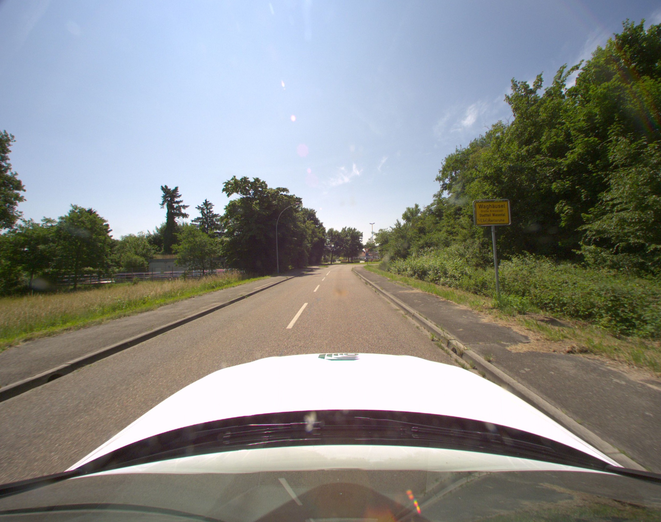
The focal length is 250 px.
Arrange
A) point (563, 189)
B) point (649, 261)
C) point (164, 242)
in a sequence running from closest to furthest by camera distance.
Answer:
point (649, 261) < point (563, 189) < point (164, 242)

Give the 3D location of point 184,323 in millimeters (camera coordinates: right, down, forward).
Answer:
(-4011, 1680, 6576)

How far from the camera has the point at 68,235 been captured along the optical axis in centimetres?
2946

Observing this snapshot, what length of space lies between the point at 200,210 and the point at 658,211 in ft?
216

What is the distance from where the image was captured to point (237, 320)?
21.5 feet

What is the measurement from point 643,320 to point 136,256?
2197 inches

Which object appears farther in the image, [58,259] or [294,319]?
[58,259]

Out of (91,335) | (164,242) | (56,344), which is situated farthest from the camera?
(164,242)

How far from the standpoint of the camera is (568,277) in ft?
28.7

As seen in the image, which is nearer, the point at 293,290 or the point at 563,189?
the point at 293,290

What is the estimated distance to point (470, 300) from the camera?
7.18 m

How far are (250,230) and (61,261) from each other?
23112 mm

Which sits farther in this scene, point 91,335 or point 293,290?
point 293,290

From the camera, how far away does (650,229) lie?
9322mm

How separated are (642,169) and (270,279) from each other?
20.3m

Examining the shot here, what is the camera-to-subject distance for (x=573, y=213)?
13.3 metres

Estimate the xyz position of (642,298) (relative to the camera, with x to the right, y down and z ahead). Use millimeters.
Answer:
(7287, 910, 5856)

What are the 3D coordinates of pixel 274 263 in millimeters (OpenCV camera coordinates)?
(-7587, 511, 31116)

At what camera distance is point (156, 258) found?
4879cm

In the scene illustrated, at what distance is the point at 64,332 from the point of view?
5.58m

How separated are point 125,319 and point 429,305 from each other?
8475mm

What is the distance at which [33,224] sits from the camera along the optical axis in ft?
96.0

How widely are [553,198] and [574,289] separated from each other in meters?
10.9
